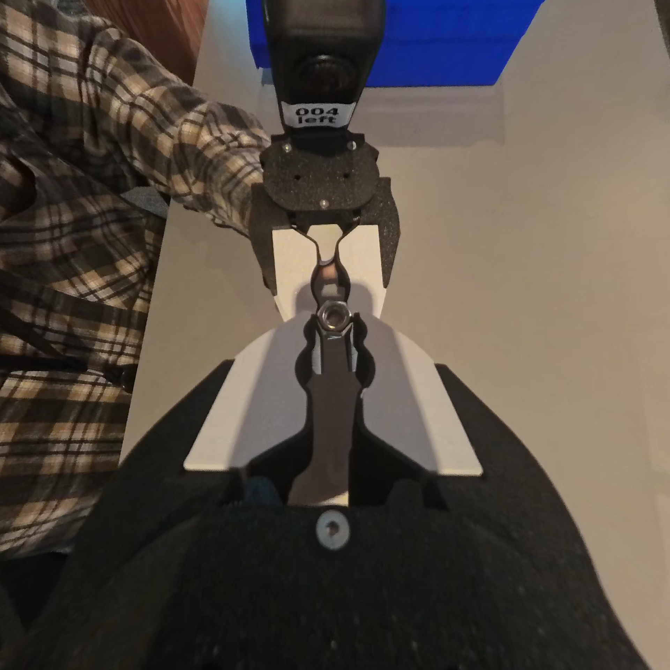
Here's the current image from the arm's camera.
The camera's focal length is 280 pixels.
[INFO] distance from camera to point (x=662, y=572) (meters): 0.229
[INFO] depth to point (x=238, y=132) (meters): 0.253
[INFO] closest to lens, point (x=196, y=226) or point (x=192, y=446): point (x=192, y=446)
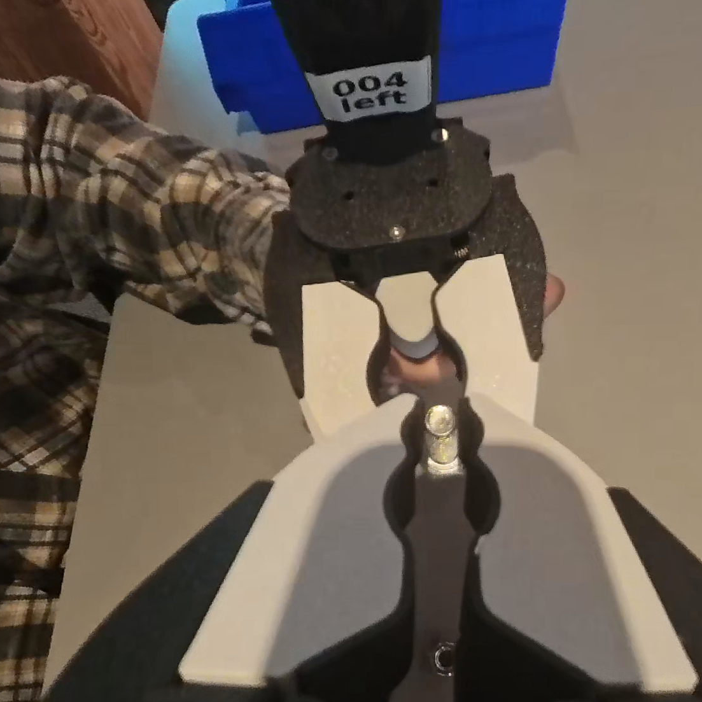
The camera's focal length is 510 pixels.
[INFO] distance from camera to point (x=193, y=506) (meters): 0.343
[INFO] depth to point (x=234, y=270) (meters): 0.323
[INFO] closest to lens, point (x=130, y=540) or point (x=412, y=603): point (x=412, y=603)
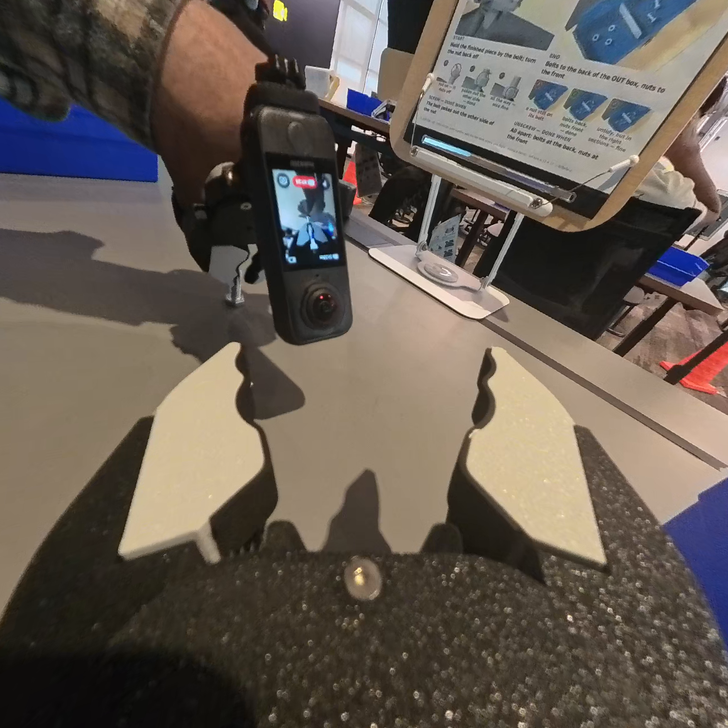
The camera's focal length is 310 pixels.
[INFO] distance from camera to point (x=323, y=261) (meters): 0.166
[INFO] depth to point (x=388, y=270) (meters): 0.500
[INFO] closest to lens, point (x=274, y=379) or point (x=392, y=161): point (x=274, y=379)
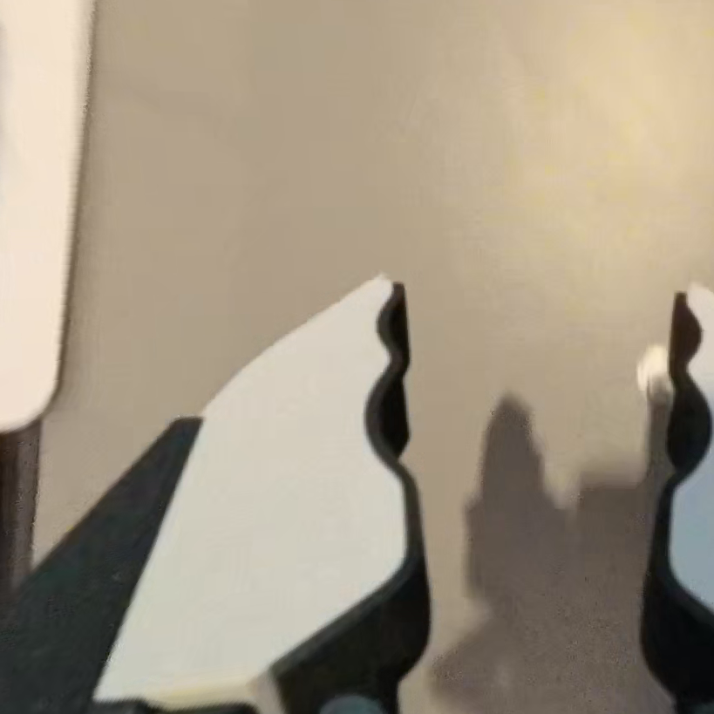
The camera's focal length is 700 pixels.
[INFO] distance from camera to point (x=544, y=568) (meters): 0.293
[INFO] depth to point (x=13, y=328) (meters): 0.373
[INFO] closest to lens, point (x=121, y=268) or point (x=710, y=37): point (x=710, y=37)
